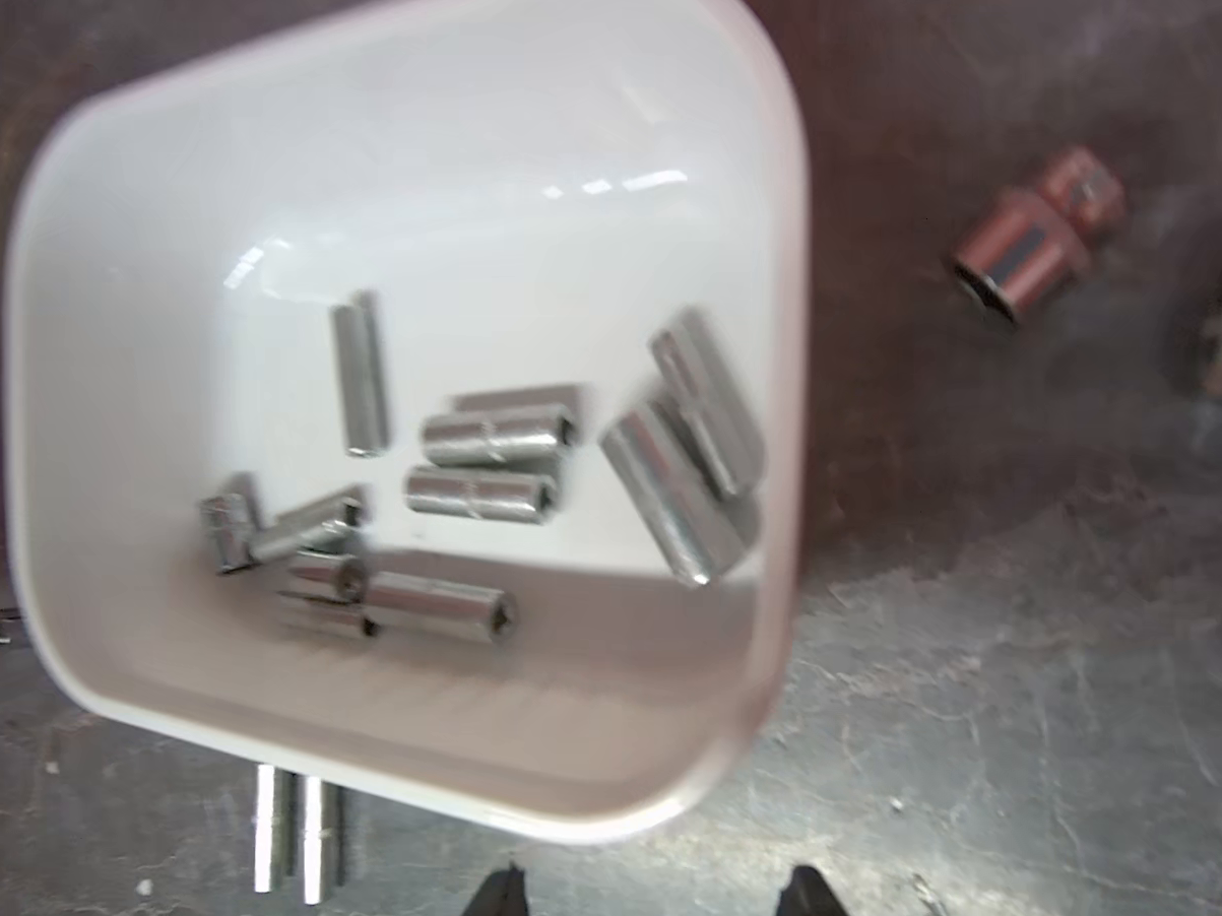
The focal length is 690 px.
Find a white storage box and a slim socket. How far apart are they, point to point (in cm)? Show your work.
White storage box: pixel (515, 146), depth ≈ 18.8 cm
Slim socket: pixel (691, 527), depth ≈ 17.7 cm
Offset across the image ≈ 10.8 cm
Depth offset = 18.8 - 17.7 = 1.1 cm
Total distance = sqrt(offset across the image^2 + depth offset^2) = sqrt(10.8^2 + 1.1^2) = 10.9 cm
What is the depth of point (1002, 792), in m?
0.17
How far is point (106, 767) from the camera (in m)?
0.32
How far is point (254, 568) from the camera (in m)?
0.26
